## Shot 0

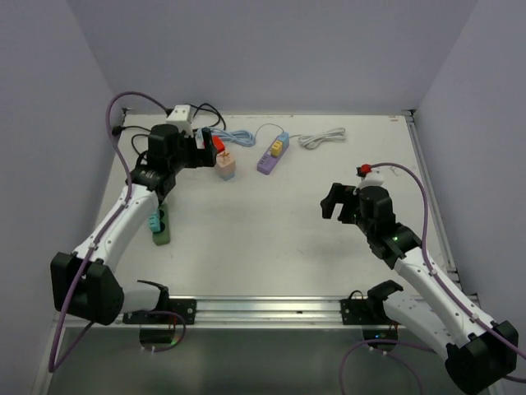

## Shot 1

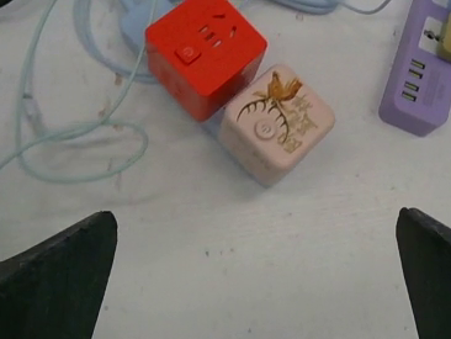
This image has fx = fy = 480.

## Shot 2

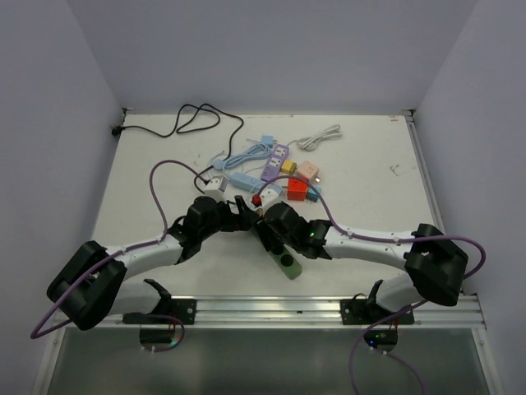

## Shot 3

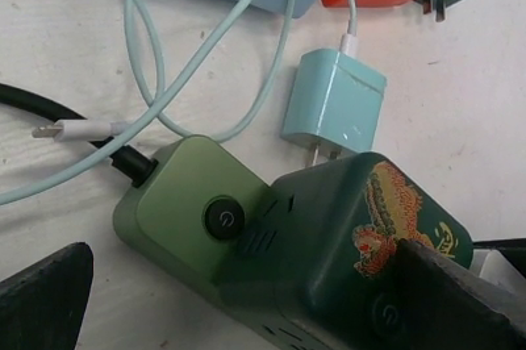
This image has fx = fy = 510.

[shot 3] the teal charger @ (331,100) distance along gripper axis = 96 mm.
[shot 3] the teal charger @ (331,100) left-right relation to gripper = Right.
